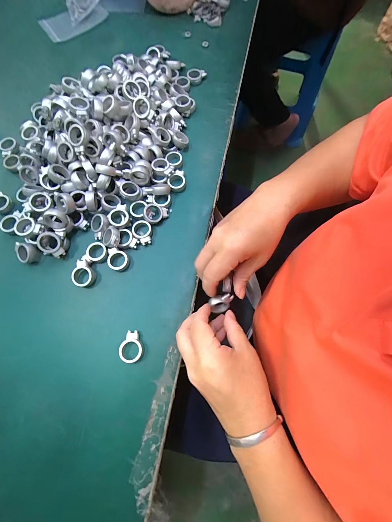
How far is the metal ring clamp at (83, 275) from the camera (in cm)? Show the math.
Endpoints: (83, 258), (83, 288)
True size ≈ 3.7 cm
Size in pixels = 288 − 258 = 30 px
Focal length ≈ 220 px
Distance = focal length × true size ÷ size in pixels = 220 × 3.7 ÷ 30 = 27.1 cm
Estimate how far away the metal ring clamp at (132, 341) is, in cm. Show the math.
Endpoints: (129, 330), (129, 364)
True size ≈ 3.9 cm
Size in pixels = 364 − 330 = 34 px
Distance = focal length × true size ÷ size in pixels = 220 × 3.9 ÷ 34 = 25.2 cm
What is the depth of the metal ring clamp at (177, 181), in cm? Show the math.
Endpoints: (176, 169), (176, 192)
True size ≈ 3.4 cm
Size in pixels = 192 − 169 = 23 px
Distance = focal length × true size ÷ size in pixels = 220 × 3.4 ÷ 23 = 32.5 cm
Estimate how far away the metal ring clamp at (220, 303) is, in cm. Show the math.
Endpoints: (208, 305), (233, 296)
True size ≈ 3.4 cm
Size in pixels = √((233 − 208)² + (305 − 296)²) = 27 px
Distance = focal length × true size ÷ size in pixels = 220 × 3.4 ÷ 27 = 27.7 cm
